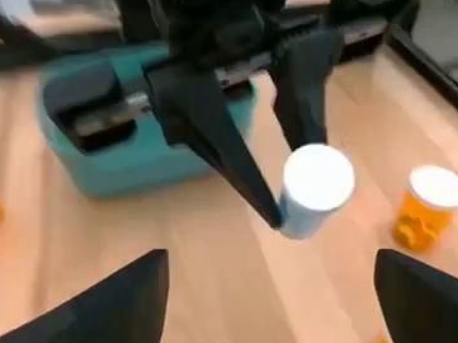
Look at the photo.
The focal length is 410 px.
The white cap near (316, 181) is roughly 0.026 m across.
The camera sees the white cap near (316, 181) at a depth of 0.155 m.
